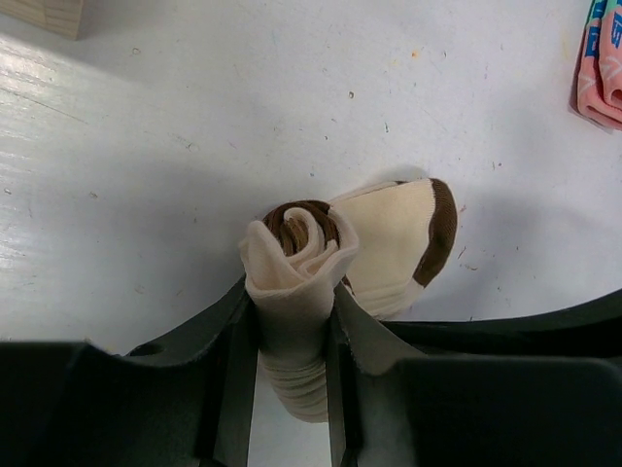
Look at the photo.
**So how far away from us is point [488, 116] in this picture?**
Point [488, 116] sits about 22.2 centimeters away.

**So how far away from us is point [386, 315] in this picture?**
Point [386, 315] sits about 19.2 centimeters away.

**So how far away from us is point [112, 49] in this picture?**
Point [112, 49] sits about 11.8 centimeters away.

